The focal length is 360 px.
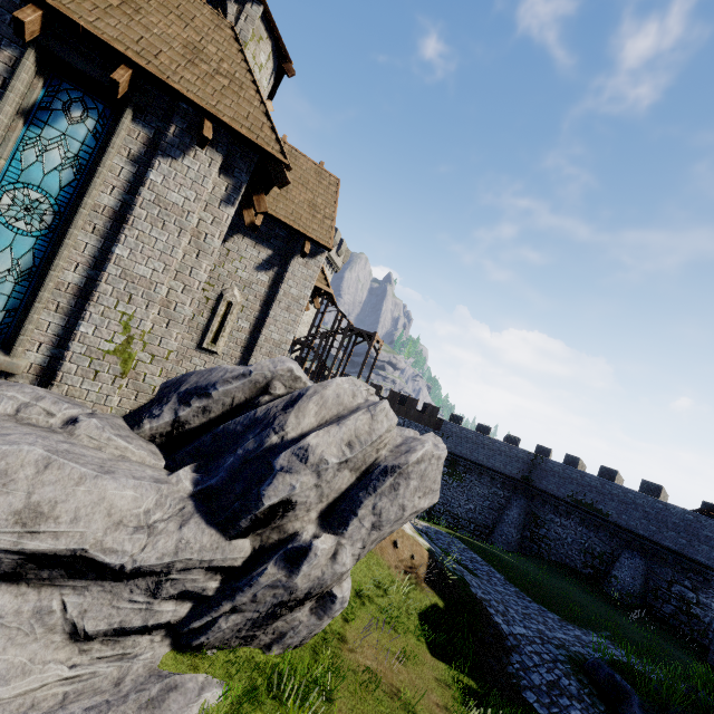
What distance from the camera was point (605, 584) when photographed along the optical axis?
23266mm

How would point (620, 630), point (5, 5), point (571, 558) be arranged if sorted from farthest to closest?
1. point (571, 558)
2. point (620, 630)
3. point (5, 5)

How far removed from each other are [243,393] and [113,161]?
4.75 meters

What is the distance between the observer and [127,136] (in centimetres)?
641

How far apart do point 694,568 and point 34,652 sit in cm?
3032

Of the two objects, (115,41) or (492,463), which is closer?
(115,41)

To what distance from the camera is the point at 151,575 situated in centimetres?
500

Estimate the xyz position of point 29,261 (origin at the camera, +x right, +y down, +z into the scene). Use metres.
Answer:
(-5.59, -1.63, 6.09)

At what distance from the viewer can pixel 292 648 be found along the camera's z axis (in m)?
7.40

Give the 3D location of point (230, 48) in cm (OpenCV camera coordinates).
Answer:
(-282, -686, 794)

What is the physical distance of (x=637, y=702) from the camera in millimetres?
10148

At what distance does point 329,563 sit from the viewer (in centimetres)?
632

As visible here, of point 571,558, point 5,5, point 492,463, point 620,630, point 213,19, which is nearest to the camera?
point 5,5

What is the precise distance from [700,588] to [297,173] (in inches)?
1195

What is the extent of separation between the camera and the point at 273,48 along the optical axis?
11836 millimetres

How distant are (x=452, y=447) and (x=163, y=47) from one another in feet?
104

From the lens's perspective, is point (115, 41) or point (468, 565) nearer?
point (115, 41)

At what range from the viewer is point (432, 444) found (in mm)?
7352

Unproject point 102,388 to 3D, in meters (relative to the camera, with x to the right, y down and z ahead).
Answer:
(-4.58, 0.57, 6.42)

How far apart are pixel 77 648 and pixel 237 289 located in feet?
26.5

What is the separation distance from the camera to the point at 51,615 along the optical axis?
4531 mm

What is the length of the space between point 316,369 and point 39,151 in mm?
32769

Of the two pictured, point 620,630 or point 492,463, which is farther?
point 492,463
